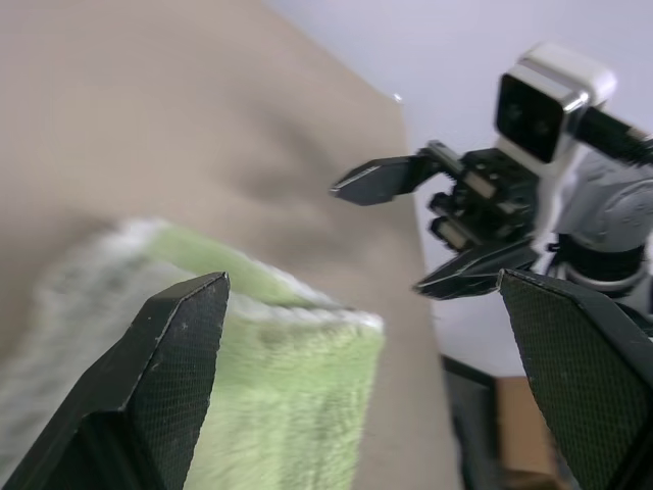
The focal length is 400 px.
Query: From this vantage point, how far off is the point at <510, 148>?
Result: 8.4 inches
Query: How far away from the viewer does the point at <123, 348> sit?
Result: 2.6 inches
Query: The point at <260, 114> is how far from the point at <576, 103>?
Result: 9.6 inches
Query: How far does the point at <615, 197> lie from the point of view of this shot?
Result: 10.0 inches
Query: Need the farther of the point at <572, 356> and the point at <576, 103> from the camera.
Result: the point at <576, 103>
Query: The point at <123, 348> to the point at <510, 148>, how far?
Result: 8.2 inches
Query: Which one is closer to the lens, the point at <515, 118> or the point at <260, 114>, in this image?
Result: the point at <515, 118>
